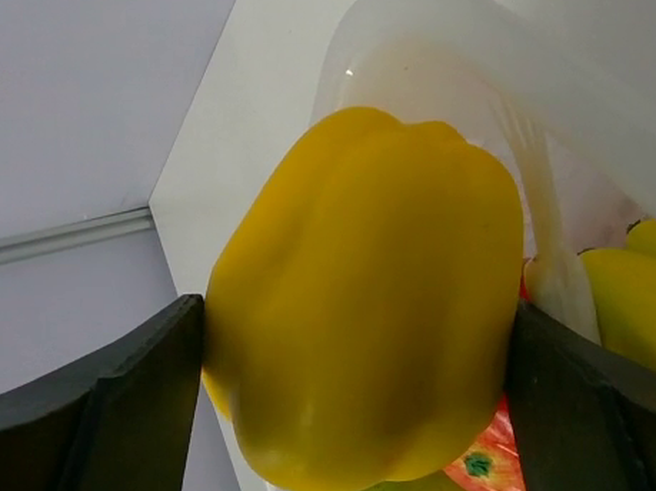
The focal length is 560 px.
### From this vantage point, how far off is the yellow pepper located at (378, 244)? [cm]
10.6

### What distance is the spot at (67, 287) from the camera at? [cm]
81.3

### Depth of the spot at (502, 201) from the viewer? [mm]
111

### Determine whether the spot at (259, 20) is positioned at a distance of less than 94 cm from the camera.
Yep

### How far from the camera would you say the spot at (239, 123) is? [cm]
47.0

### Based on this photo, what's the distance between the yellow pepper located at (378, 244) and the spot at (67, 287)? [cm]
80.4

